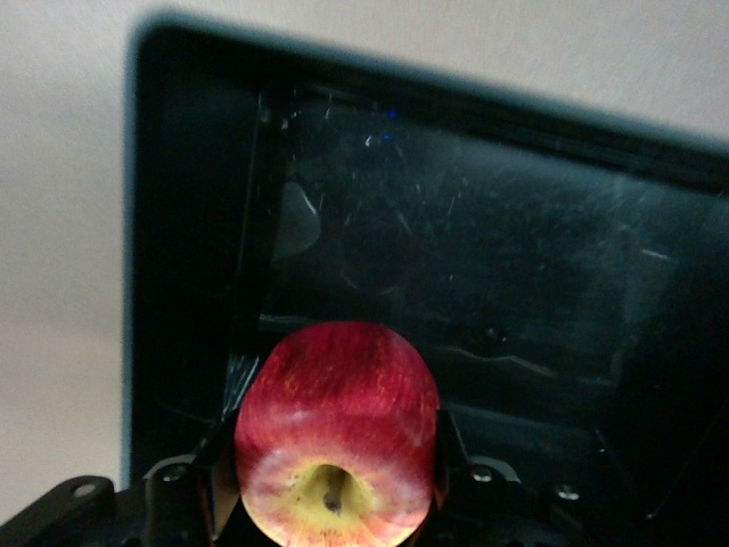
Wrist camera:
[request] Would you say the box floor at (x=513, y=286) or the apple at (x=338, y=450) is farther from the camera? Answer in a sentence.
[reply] That would be the box floor.
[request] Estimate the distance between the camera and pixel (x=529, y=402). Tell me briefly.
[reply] Looks like 10.6 inches.
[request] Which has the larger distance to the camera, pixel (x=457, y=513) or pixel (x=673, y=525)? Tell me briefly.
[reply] Looks like pixel (x=673, y=525).
